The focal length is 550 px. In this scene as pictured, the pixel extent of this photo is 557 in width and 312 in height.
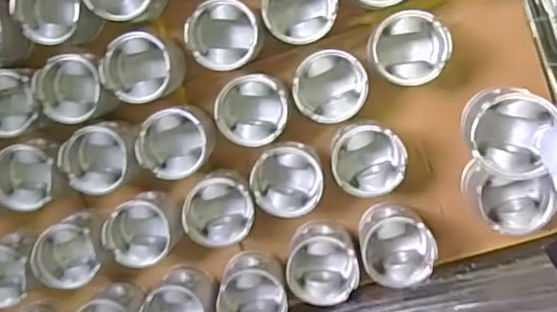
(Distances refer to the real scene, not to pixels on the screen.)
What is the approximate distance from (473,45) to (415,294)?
35.2cm

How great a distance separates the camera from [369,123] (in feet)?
2.33

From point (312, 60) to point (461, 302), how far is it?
14.24 inches

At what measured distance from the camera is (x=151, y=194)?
74.7cm

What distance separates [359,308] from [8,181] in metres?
0.52

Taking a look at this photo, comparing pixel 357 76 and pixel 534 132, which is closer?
pixel 534 132

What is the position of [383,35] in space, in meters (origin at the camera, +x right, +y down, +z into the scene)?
(0.134, -0.155, 0.697)

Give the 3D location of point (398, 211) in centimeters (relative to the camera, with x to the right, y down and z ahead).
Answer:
(15.6, 7.1, 73.4)

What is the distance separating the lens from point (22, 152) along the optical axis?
0.73 metres

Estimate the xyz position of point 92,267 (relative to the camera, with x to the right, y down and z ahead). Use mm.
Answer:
(-254, 151, 752)

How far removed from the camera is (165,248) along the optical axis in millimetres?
737

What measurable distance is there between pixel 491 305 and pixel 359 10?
1.359 feet

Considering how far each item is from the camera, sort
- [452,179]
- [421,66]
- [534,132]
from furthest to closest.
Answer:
1. [452,179]
2. [421,66]
3. [534,132]

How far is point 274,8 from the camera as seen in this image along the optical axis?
0.70m

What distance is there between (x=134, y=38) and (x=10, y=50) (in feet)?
0.60

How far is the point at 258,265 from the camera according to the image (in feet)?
2.46

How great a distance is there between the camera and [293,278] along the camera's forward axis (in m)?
0.73

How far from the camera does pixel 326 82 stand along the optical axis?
0.73 metres

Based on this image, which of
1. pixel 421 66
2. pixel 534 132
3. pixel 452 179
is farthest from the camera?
pixel 452 179

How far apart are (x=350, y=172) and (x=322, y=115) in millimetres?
96

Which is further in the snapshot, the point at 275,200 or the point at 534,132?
the point at 275,200

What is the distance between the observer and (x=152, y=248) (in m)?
0.75
